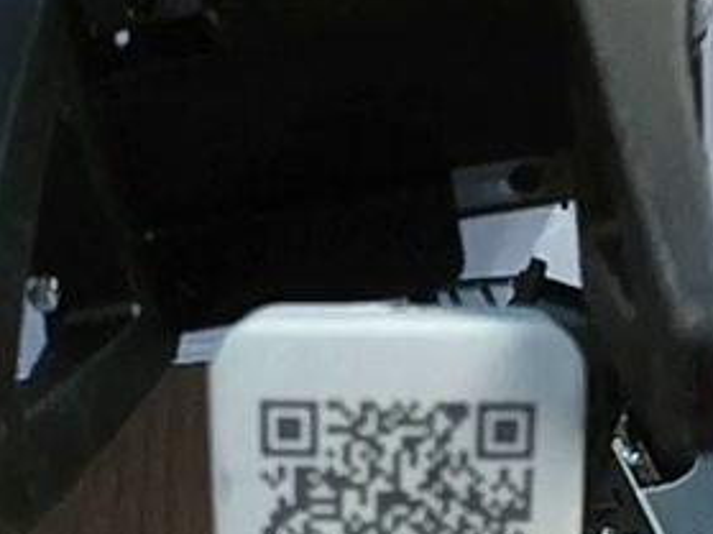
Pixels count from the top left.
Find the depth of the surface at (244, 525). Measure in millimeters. Depth: 77 millimeters.
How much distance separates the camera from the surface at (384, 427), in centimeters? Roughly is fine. Roughly 8 centimeters from the viewpoint.
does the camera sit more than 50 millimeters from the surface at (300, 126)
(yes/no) yes
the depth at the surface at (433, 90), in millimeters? 129 millimeters.
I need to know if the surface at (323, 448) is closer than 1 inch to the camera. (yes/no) no
